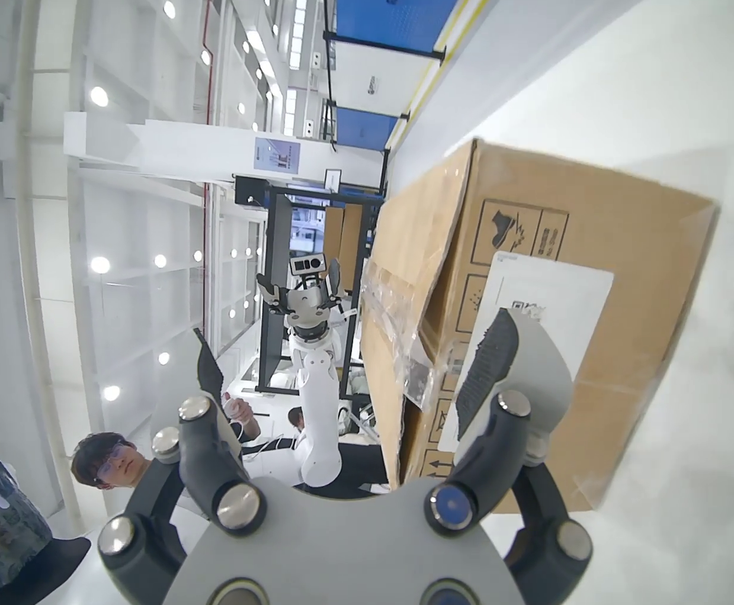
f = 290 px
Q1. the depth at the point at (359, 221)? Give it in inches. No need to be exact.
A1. Roughly 40 in.

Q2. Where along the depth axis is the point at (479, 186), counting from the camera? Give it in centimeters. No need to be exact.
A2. About 15 cm from the camera.

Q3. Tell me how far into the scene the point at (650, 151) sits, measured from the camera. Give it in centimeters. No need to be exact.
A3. The depth is 20 cm.

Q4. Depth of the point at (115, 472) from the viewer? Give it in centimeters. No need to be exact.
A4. 93 cm from the camera.

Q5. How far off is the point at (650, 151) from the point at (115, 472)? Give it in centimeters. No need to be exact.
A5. I'd say 148 cm.

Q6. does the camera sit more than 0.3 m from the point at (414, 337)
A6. no

